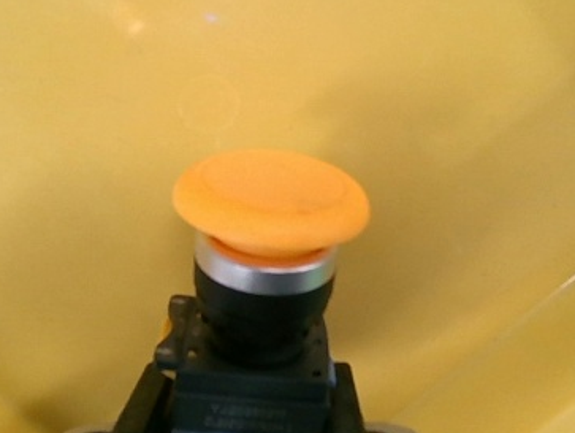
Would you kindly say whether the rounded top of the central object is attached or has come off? The rounded top is attached.
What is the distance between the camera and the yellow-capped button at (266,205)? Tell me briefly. Somewhere near 12 cm.
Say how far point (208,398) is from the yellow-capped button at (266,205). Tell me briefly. My estimate is 4 cm.
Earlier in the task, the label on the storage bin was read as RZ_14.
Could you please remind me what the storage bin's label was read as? The storage bin's label was read as RZ_14.
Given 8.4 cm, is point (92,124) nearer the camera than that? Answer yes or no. No.
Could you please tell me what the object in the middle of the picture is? It is a push button with a wide orange cap and a black body.
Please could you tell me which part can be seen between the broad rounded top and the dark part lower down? A shiny silver ring sits between them.
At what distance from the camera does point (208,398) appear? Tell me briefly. Depth: 13 cm.
